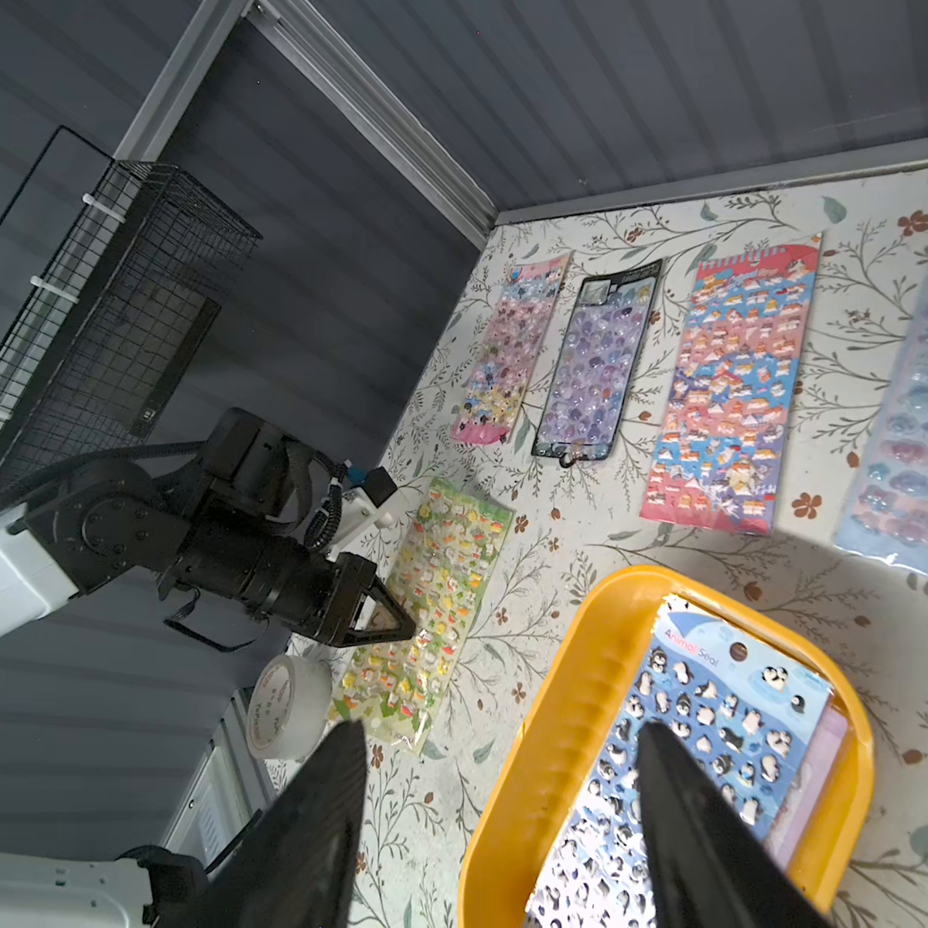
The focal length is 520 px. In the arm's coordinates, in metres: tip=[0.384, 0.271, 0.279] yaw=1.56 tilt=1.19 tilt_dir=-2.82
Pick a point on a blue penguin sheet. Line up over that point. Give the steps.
Blue penguin sheet: pixel (721, 687)
Going straight down, the gripper lands at: (831, 811)
Gap right in the picture: about -0.040 m
Gap up in the picture: about 0.057 m
Picture right, in the arm's axes = (cos(yaw), sin(yaw)) = (cos(1.56), sin(1.56)) = (0.011, 1.000)
Picture up, in the arm's axes = (-sin(yaw), cos(yaw)) = (-1.000, 0.011)
Move = gap right * picture right + gap up * picture up = -0.040 * (0.011, 1.000) + 0.057 * (-1.000, 0.011) = (-0.057, -0.039) m
New position = tip + move = (0.384, 0.271) + (-0.057, -0.039) = (0.327, 0.232) m
Distance to move = sqrt((-0.057)^2 + (-0.039)^2) = 0.069 m
Lined up already (within 0.02 m)? 0.069 >= 0.02, so no
